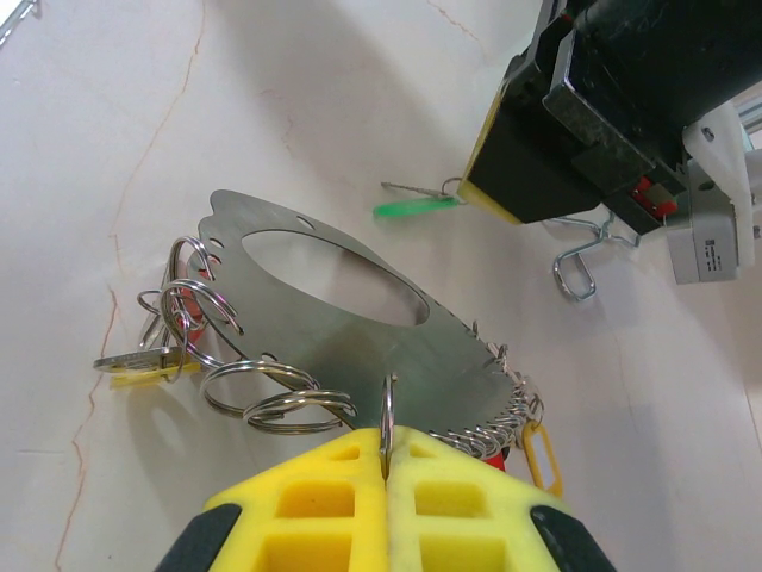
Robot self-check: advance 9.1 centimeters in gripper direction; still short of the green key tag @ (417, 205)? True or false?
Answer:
true
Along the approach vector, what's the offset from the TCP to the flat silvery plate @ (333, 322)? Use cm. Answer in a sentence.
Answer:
Moving straight along its axis, the tool tip reaches the level of the flat silvery plate @ (333, 322) after 10.1 centimeters.
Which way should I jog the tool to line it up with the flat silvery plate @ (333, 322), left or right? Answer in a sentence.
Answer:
From the hand's current position, the flat silvery plate @ (333, 322) is to the left.
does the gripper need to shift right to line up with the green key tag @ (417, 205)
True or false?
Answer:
true
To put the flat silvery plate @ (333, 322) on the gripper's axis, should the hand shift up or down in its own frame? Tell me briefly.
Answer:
It's down.
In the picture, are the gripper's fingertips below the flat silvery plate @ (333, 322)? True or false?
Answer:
True.
